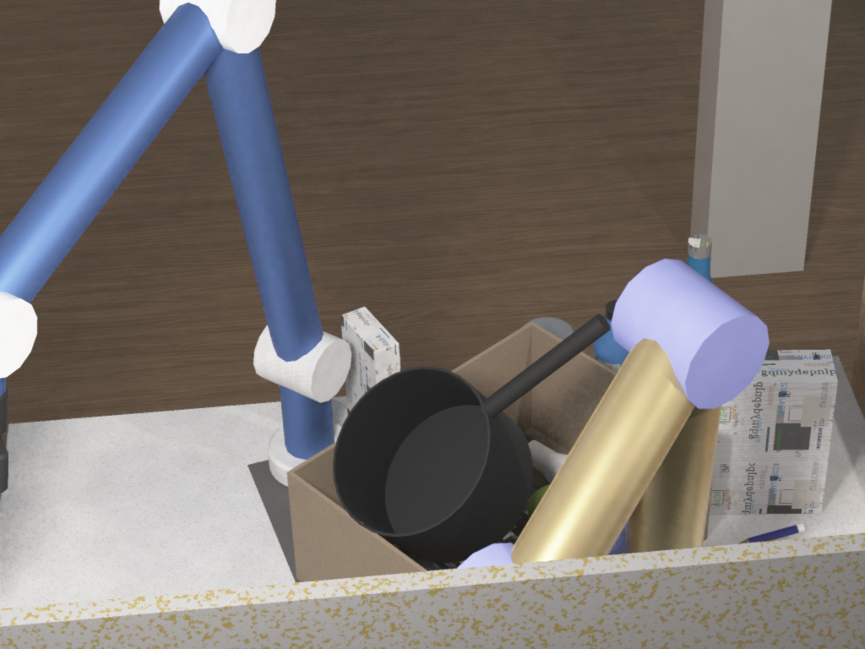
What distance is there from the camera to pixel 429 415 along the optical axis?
7.837ft

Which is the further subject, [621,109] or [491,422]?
[621,109]

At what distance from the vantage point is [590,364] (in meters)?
2.468

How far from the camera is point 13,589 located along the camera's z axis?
7.942 feet

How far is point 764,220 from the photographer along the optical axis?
13.317 feet

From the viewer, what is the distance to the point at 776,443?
2418mm

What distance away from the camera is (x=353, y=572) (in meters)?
2.305

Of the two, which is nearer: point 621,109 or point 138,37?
point 621,109

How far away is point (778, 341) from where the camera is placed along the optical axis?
396.8 centimetres

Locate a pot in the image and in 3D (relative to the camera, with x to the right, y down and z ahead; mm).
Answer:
[440,456], at (9, 155, 2363)

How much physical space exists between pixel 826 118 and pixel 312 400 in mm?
2440

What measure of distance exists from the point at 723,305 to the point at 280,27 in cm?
321.6

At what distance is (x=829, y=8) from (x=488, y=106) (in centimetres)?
110.7

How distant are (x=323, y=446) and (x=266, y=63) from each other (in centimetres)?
248.5

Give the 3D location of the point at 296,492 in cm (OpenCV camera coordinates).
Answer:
(-15.7, 19.3, 232.3)

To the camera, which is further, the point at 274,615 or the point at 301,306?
the point at 301,306

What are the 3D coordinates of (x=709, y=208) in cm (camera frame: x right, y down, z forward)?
(55.2, -23.2, 403.0)

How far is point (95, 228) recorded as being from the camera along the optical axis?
4.342 m
